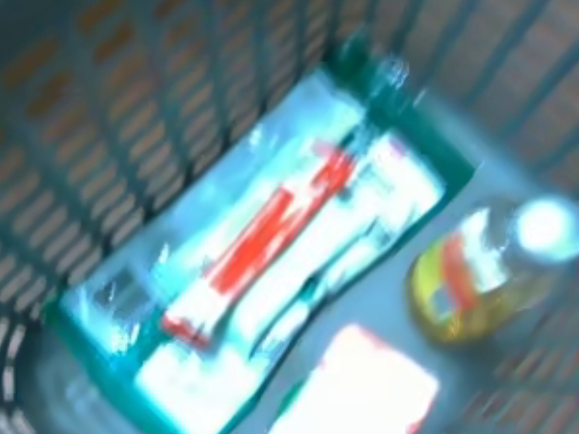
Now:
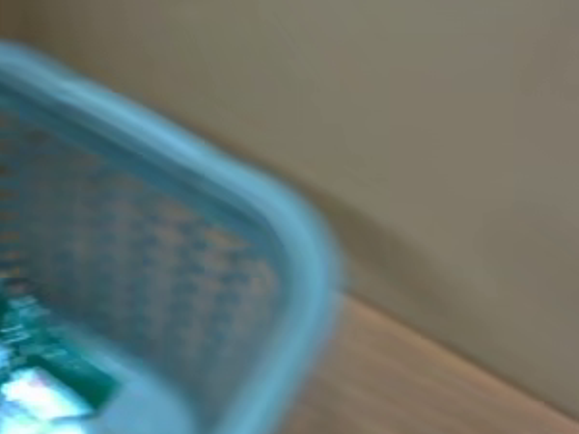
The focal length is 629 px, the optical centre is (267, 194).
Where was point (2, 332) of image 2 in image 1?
[364, 88]
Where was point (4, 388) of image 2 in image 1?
[365, 149]
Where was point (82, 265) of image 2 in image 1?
[490, 22]
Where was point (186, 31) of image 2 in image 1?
out of view
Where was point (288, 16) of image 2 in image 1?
out of view
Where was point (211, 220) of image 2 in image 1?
out of view
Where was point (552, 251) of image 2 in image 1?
out of view
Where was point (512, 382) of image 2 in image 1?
out of view
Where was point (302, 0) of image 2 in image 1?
out of view
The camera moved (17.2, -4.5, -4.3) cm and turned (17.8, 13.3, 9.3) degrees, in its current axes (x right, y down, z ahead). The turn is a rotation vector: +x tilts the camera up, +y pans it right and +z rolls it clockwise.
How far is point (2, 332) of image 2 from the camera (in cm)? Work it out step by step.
Match in image 1: (364, 88)
Lens distortion: small
Corrected for the turn = (364, 88) rotated by (-17.8, -13.3, -9.3) degrees = (214, 283)
Disparity in x = 214 - 2 = 212 px
Pixels from centre = 214 - 267 = -53 px
Depth = (focal length * move right - pixels from centre * move ahead) / disparity = (629 * 17.2 - (-53) * (-4.3)) / 212 = (10818.8 - 227.9) / 212 = 10590.9 / 212 = 50.0 cm
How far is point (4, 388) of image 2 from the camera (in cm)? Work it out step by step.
Match in image 1: (365, 149)
Lens distortion: small
Corrected for the turn = (365, 149) rotated by (-17.8, -13.3, -9.3) degrees = (226, 343)
Disparity in x = 226 - 4 = 222 px
Pixels from centre = 226 - 267 = -41 px
Depth = (focal length * move right - pixels from centre * move ahead) / disparity = (629 * 17.2 - (-41) * (-4.3)) / 222 = (10818.8 - 176.3) / 222 = 10642.5 / 222 = 47.9 cm
